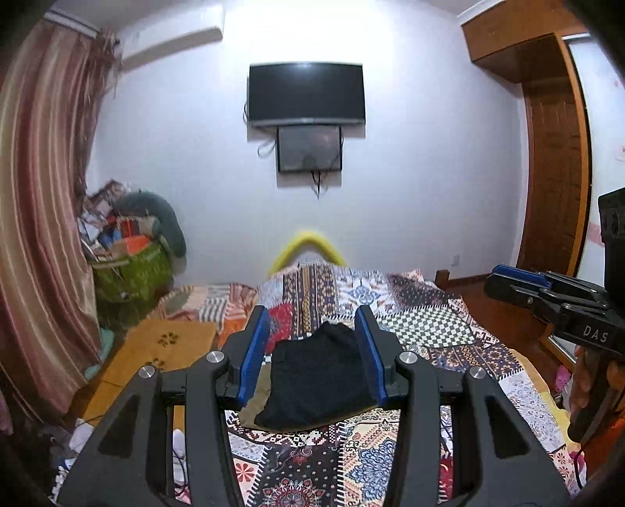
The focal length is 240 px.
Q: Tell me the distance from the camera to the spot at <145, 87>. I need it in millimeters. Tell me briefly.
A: The camera is 1139 mm from the spot at <145, 87>.
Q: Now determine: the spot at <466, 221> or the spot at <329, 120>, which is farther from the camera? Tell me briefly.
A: The spot at <466, 221>, I'd say.
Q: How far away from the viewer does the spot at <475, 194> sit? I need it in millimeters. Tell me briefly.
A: Roughly 1634 mm.
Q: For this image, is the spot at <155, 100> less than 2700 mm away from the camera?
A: yes
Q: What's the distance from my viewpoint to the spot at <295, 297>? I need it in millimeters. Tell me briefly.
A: 786 mm or so.
